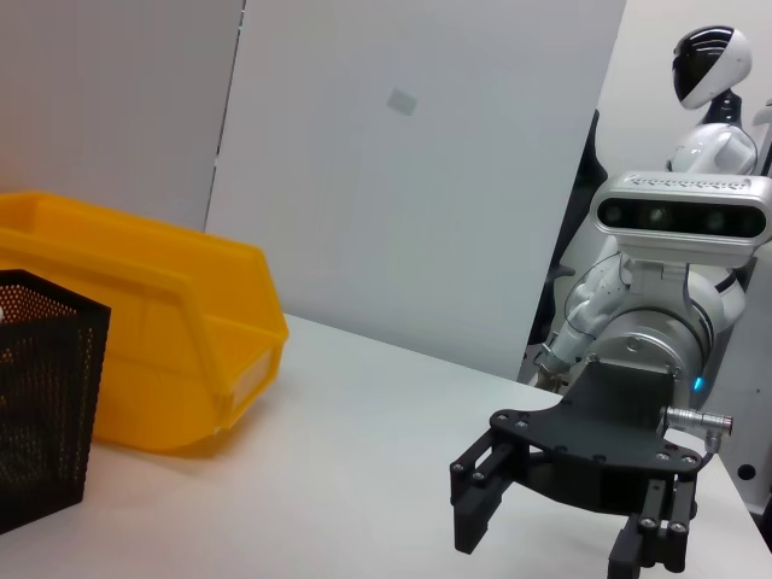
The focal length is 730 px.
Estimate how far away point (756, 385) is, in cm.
191.0
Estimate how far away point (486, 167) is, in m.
0.805
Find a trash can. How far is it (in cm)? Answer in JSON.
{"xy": [157, 350], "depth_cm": 44.0}
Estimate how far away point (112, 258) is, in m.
0.429
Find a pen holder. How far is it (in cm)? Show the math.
Position in the image: (42, 410)
Edge pixels: (54, 285), (54, 512)
Size in the image = 512 − 285 = 227 px
Real size ≈ 11.7 cm
Distance = focal length × real size / size in the image = 730 × 11.7 / 227 = 37.6 cm
